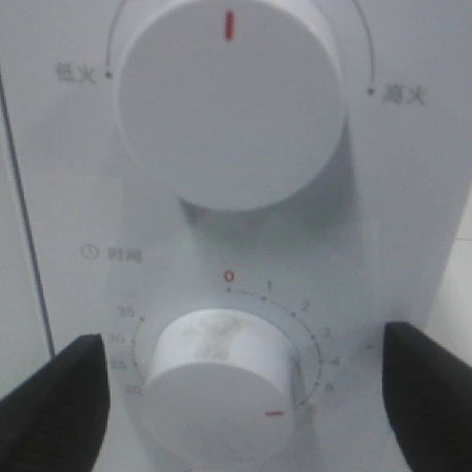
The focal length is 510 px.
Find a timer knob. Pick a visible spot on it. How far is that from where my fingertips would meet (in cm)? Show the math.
Where the fingertips would meet: pixel (240, 362), depth ≈ 12.0 cm
Timer knob: pixel (220, 383), depth ≈ 11.4 cm
Ahead = object depth - fingertip depth = 11.4 - 12.0 = -0.6 cm
Right of the fingertips ≈ -0.4 cm
Down from the fingertips ≈ 0.3 cm
Distance = √(ahead² + right² + down²) = √((-0.6)² + (-0.4)² + 0.3²) = 0.8 cm
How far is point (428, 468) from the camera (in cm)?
9.9
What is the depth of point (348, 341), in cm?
12.5
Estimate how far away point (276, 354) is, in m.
0.12
